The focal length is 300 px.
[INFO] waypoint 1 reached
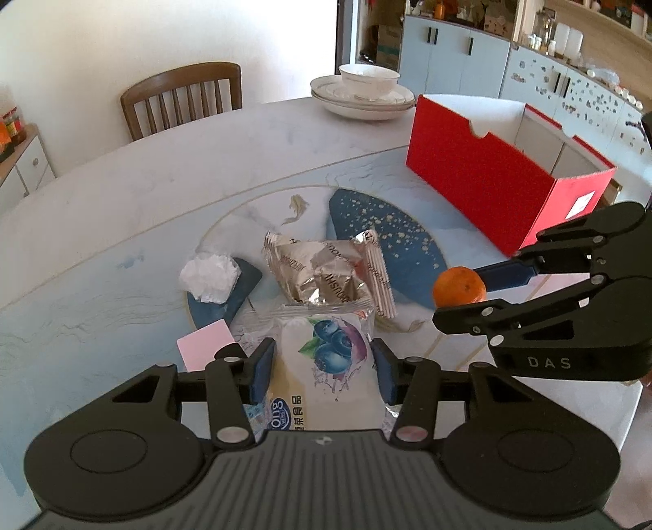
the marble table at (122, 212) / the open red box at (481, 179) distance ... 43.8 centimeters
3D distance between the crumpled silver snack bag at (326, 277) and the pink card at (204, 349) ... 10.5 centimeters
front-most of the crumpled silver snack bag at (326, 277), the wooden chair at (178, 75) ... the crumpled silver snack bag
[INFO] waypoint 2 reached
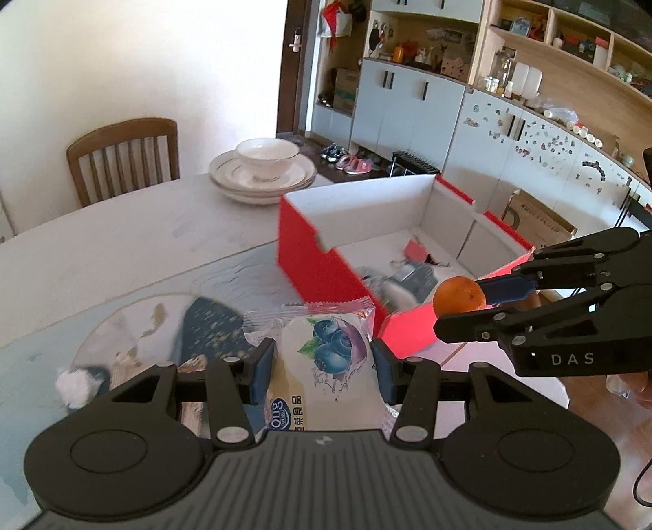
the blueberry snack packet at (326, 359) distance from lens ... 13.1 centimeters
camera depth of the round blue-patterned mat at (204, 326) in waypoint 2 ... 33.4 centimeters
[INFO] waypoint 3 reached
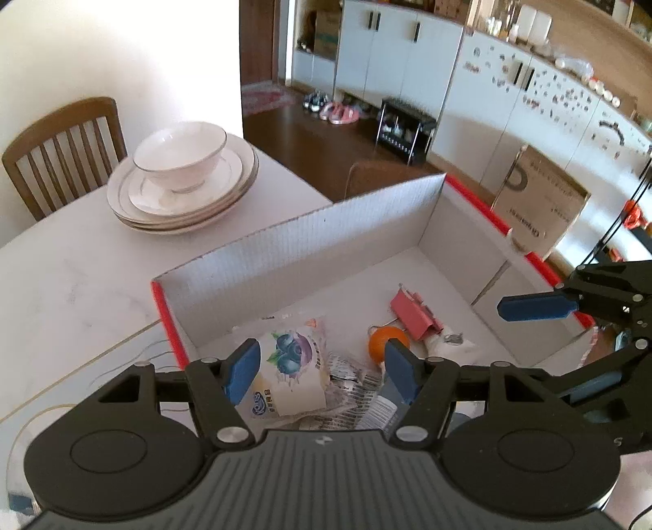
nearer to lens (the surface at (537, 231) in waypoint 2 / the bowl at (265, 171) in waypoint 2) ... the bowl at (265, 171) in waypoint 2
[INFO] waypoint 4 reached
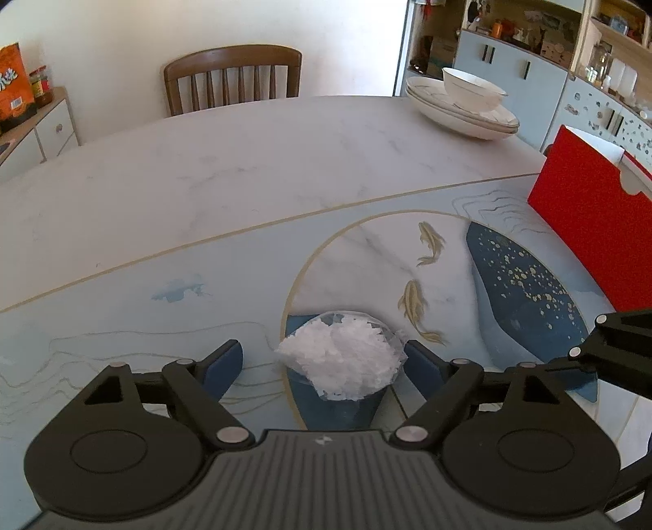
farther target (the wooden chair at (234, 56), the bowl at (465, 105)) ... the wooden chair
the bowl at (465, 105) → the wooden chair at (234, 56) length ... 77.3 centimeters
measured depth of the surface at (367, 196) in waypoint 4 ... 27.1 centimeters
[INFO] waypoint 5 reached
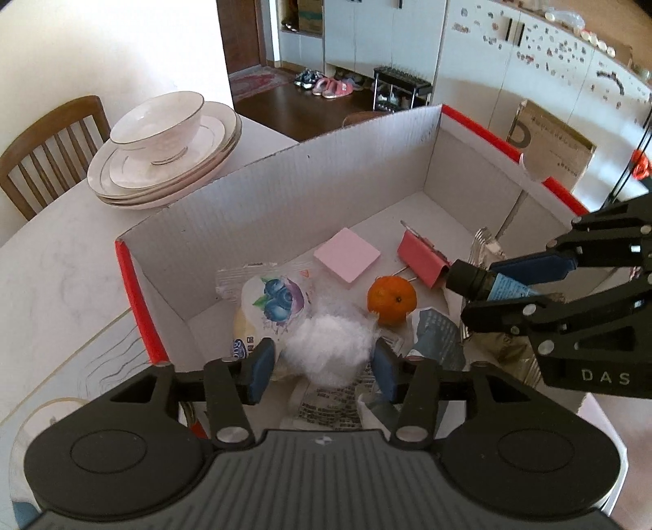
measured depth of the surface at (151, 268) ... 17.5 centimeters
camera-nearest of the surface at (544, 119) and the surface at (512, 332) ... the surface at (512, 332)
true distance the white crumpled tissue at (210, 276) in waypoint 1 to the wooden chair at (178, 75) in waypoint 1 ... 102.1 centimeters
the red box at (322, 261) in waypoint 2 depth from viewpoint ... 31.1 centimeters
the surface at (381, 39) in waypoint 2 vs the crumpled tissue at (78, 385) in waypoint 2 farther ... the surface at (381, 39) in waypoint 2
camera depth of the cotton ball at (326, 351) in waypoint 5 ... 13.1 centimeters
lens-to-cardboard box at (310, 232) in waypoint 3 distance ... 23.6 centimeters
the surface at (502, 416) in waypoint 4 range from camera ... 5.9 centimeters
